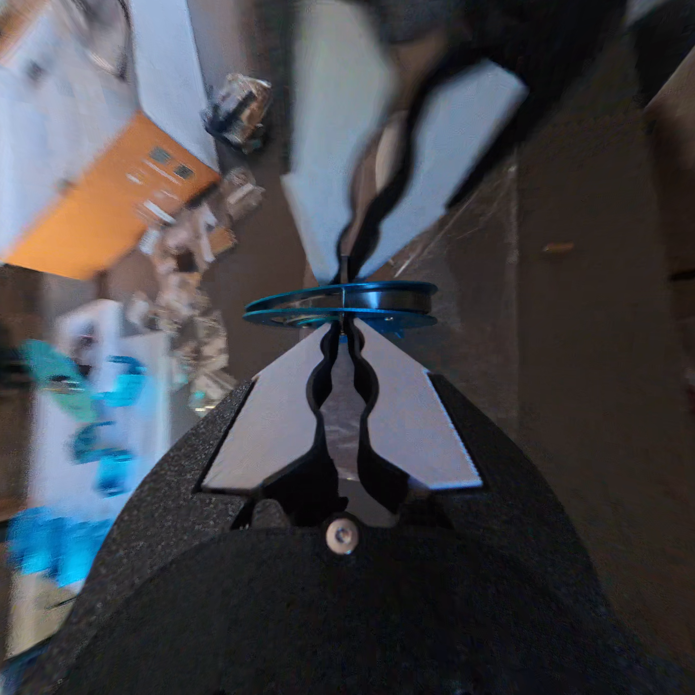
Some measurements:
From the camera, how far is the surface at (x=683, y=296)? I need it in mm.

176 millimetres

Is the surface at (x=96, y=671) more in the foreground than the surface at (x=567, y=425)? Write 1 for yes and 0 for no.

1

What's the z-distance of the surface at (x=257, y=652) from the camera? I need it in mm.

39 millimetres

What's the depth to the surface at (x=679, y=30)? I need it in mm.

183 millimetres

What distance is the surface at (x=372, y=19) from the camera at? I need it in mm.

70 millimetres

